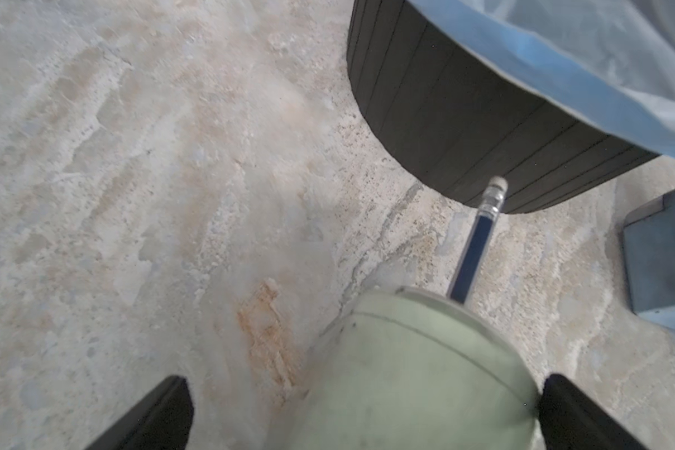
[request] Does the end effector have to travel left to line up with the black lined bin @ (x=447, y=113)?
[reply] no
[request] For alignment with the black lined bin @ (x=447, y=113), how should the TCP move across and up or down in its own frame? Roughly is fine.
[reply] 0.04 metres right / 0.04 metres up
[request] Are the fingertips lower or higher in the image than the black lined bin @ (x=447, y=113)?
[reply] lower
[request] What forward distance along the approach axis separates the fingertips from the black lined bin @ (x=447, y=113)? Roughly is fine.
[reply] 0.10 metres
